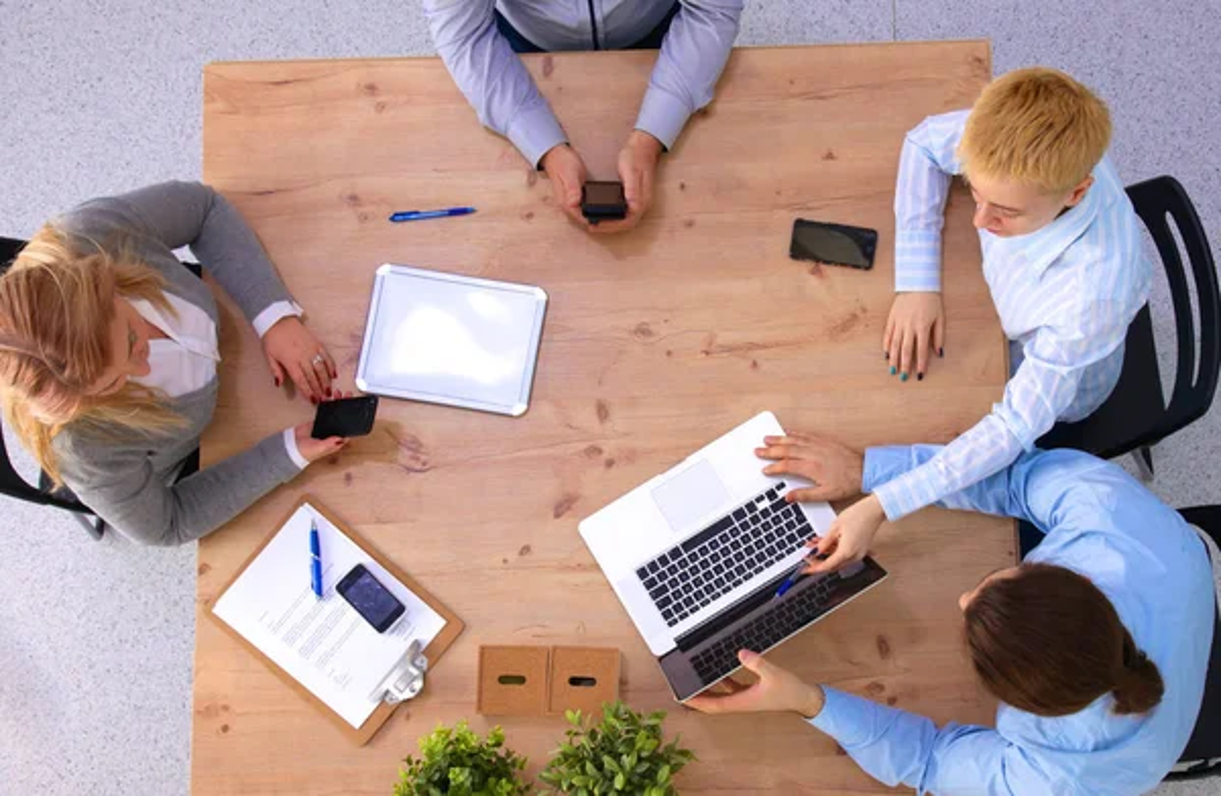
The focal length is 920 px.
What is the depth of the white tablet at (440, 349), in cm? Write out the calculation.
Endpoints: (365, 326), (538, 354)
Actual size ≈ 25.6 cm
Size in the image = √((538 − 365)² + (354 − 326)²) = 175 px
Distance = focal length × actual size ÷ size in the image = 920 × 25.6 ÷ 175 = 134.6 cm
